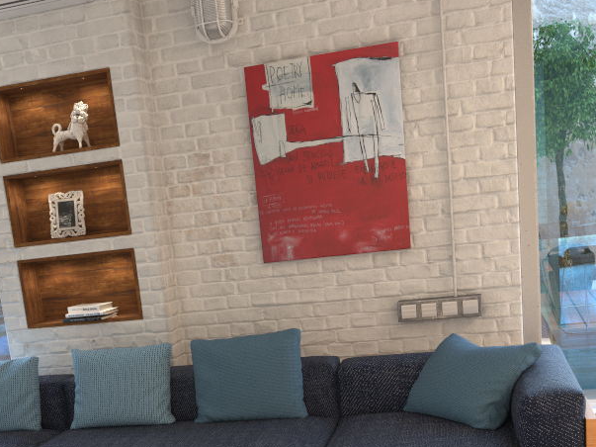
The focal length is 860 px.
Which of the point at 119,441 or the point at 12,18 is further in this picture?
the point at 12,18

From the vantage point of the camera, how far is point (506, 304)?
4.32 meters

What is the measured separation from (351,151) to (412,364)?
3.61 feet

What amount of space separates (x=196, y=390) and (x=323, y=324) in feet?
2.65

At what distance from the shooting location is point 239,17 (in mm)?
4528

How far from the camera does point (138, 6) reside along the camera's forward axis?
4606 millimetres

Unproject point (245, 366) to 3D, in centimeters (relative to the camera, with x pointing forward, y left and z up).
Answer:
(396, 24, -65)

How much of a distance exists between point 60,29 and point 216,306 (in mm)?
1571

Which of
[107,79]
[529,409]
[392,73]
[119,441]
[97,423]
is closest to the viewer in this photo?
[529,409]

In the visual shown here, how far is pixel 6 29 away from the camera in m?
4.58

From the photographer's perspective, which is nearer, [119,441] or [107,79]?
[119,441]

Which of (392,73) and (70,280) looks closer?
(392,73)

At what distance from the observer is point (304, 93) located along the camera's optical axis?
4.44 metres

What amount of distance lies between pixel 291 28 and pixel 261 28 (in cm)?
15

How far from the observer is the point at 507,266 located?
431 cm

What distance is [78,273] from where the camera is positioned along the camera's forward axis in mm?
4743

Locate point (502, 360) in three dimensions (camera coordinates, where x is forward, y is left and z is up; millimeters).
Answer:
(3548, -832, -554)

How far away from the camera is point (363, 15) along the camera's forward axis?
4.41 m

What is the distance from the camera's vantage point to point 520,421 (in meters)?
3.13

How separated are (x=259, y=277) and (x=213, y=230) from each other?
0.34 meters

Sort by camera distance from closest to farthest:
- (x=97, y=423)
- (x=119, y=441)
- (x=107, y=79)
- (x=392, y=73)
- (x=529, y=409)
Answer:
1. (x=529, y=409)
2. (x=119, y=441)
3. (x=97, y=423)
4. (x=392, y=73)
5. (x=107, y=79)

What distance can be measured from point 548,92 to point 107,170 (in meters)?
2.21

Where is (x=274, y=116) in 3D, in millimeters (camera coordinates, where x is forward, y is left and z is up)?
(4477, 123, 509)
